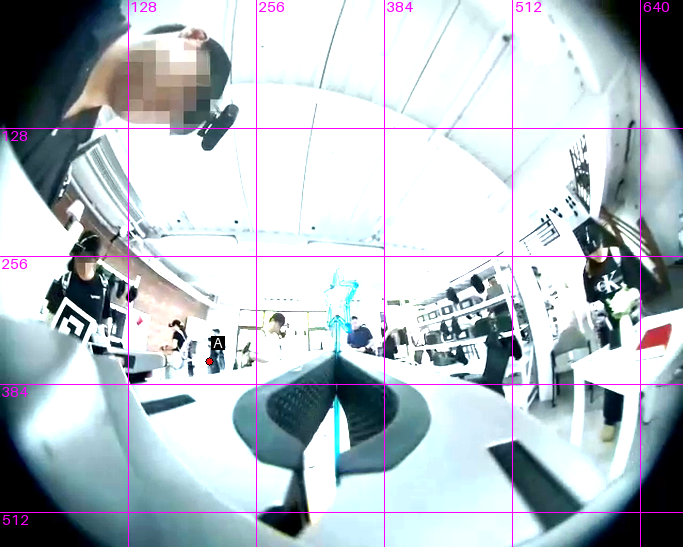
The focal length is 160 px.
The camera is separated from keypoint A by 3.6 meters.
